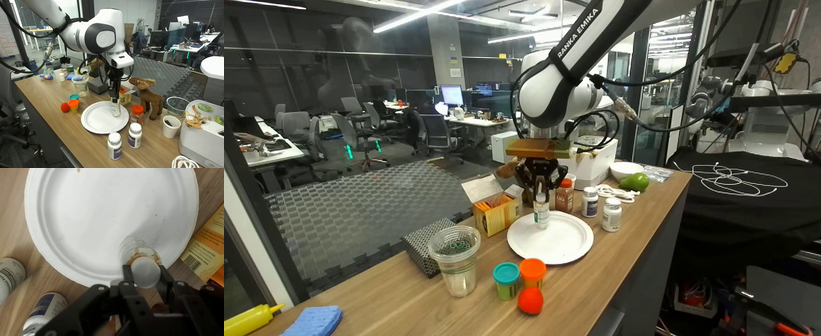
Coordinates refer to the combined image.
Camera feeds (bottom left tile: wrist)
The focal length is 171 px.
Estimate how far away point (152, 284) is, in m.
0.156
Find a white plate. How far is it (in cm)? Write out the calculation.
Location: (102, 219)
Edges: (28, 228), (194, 228)
Size in the image = 194 − 28 = 166 px
Physical size ≈ 21.6 cm
Depth = focal length × physical size / size in the image = 171 × 21.6 / 166 = 22.3 cm
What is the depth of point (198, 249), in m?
0.223
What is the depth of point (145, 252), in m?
0.171
